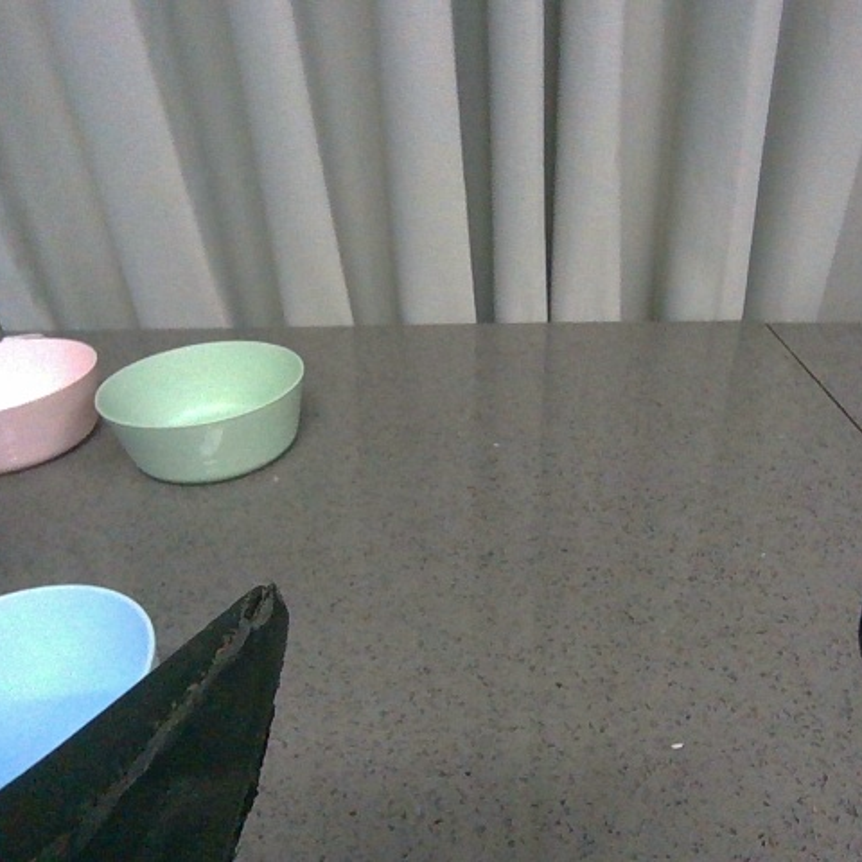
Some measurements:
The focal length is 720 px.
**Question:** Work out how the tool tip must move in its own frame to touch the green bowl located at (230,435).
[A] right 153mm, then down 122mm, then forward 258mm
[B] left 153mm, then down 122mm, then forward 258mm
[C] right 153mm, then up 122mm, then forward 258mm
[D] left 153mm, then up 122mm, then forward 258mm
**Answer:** B

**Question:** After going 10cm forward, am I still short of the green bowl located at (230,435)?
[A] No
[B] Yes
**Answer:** B

